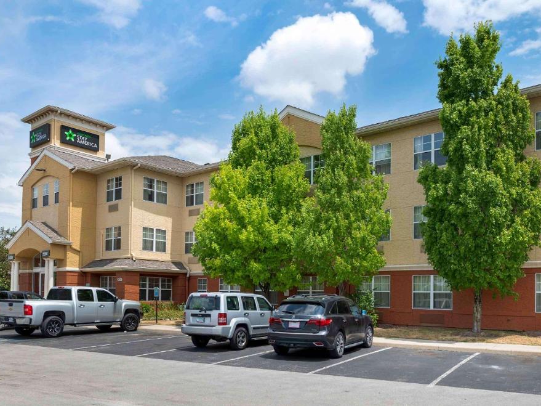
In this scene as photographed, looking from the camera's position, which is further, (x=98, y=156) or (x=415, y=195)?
(x=98, y=156)

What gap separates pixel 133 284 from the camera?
3265 cm

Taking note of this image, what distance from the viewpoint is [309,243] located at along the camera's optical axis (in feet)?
71.5

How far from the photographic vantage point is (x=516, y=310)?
20.8m

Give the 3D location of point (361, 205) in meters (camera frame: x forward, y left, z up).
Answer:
(22.14, -3.62, -0.10)

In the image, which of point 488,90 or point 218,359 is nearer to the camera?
point 218,359

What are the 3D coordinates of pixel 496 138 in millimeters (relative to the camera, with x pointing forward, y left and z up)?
(19840, -8088, 2307)

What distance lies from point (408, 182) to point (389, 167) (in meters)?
1.28

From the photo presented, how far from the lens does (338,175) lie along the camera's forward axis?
73.4 ft

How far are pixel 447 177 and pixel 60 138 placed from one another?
94.8 ft

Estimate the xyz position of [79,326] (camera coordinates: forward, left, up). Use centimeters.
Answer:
(2378, 805, -520)

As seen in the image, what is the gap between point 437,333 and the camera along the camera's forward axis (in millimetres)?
21153

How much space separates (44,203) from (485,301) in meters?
28.5

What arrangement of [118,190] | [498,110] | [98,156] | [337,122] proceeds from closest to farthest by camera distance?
[498,110] < [337,122] < [118,190] < [98,156]

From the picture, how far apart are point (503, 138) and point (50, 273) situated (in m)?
26.6

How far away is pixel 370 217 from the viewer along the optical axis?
22.3m

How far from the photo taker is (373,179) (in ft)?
75.9

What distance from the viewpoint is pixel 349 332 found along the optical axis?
16.0 meters

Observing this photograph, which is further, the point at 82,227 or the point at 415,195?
the point at 82,227

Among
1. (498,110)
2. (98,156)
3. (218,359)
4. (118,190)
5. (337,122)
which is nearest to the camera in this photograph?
(218,359)

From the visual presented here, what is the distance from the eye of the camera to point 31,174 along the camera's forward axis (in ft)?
127

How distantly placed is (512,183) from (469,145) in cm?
194

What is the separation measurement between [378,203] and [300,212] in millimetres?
3788
